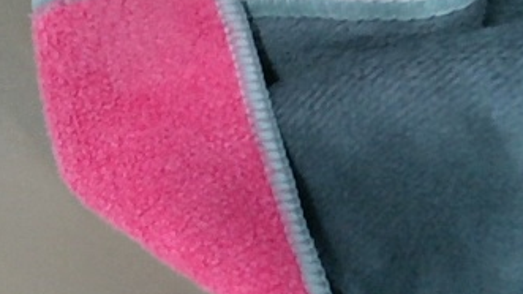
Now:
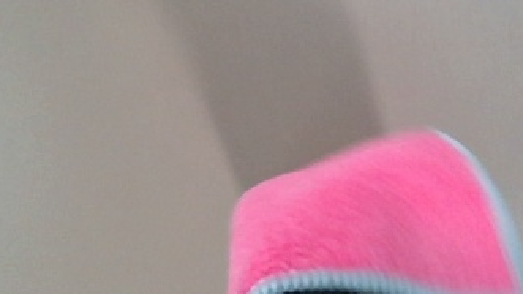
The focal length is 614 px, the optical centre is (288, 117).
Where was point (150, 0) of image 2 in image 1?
out of view
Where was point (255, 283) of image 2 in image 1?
moved
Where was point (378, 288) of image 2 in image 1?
moved
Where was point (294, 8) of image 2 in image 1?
out of view
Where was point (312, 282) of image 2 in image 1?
moved
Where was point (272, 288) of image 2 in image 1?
moved
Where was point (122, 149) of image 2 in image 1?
out of view
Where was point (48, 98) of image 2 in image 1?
out of view
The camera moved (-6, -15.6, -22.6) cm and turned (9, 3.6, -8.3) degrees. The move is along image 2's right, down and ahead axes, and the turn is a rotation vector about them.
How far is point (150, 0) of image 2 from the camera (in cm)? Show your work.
Match in image 1: out of view, so can't triangulate
Depth: about 42.0 cm
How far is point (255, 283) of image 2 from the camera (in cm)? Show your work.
Match in image 1: it moved, so can't triangulate
Depth: about 15.7 cm
